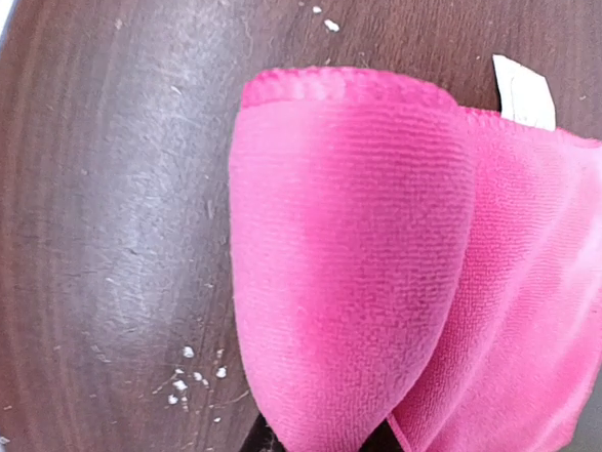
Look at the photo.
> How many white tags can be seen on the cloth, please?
Just one.
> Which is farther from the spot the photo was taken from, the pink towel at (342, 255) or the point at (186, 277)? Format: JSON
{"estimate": "point at (186, 277)"}
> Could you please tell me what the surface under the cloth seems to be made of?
It seems to be made of dark brown wood, or something with a wood-like finish.
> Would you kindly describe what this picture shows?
A bright pink cloth with a white tag is bunched up on a dark brown, wood-like surface scattered with small whitish crumbs, with the dark tips of what is probably a gripper at the bottom edge.
